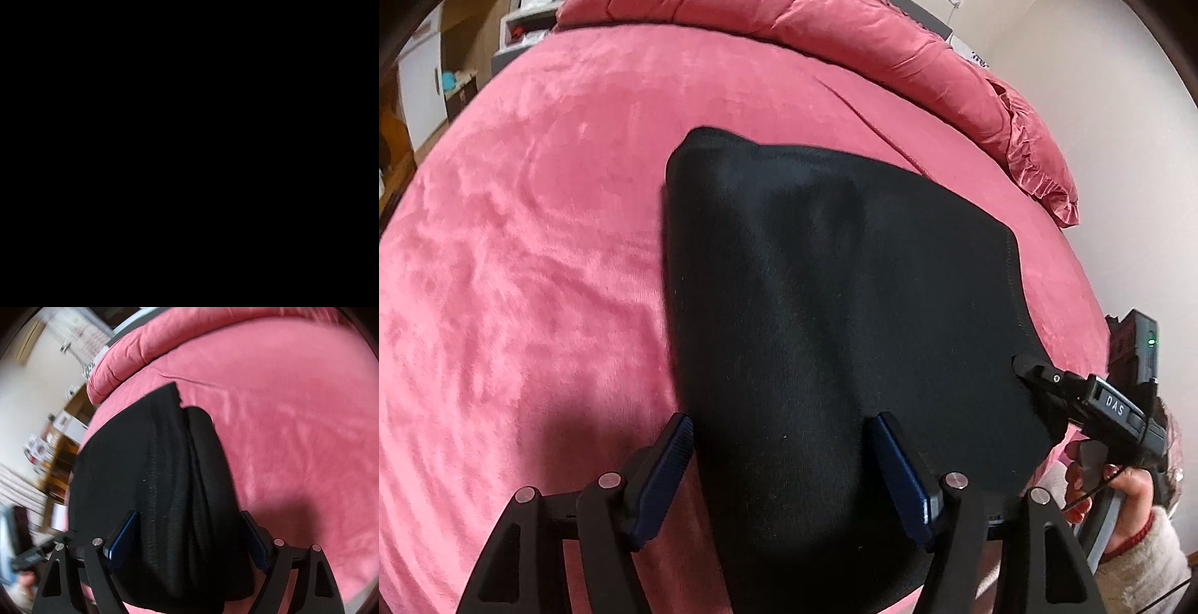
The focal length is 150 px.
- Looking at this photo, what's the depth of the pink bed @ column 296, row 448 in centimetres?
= 10.1
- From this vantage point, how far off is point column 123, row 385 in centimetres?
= 52.3
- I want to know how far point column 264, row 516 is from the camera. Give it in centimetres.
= 9.8
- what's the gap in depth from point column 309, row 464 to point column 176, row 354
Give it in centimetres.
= 26.9
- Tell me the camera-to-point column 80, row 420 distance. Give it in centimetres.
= 167.3
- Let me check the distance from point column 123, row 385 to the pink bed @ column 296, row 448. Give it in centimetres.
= 67.9
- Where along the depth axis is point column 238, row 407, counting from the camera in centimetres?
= 14.8
